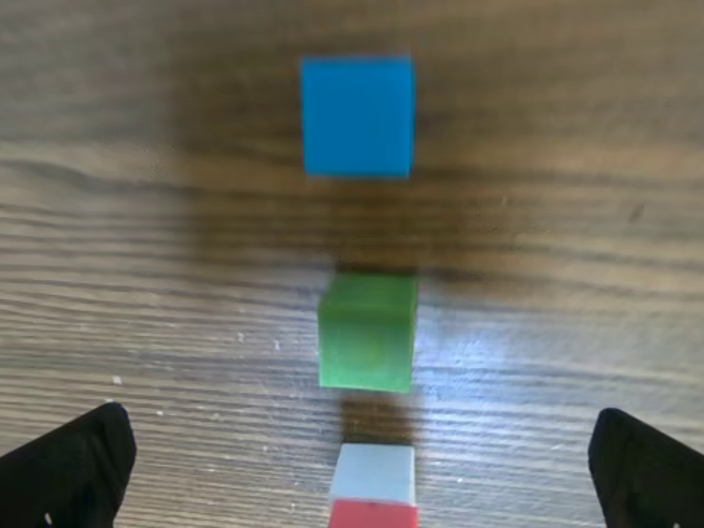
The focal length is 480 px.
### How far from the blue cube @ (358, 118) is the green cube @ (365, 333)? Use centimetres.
approx 5.5 cm

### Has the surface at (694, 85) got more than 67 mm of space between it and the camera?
Yes

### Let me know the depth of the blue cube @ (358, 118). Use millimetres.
It's roughly 112 mm from the lens.

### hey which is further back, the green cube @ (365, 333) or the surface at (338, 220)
The surface at (338, 220).

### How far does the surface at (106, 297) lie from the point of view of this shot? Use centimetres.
The camera is 16.8 cm from the surface at (106, 297).

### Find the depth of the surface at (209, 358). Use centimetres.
16.9 cm or so.

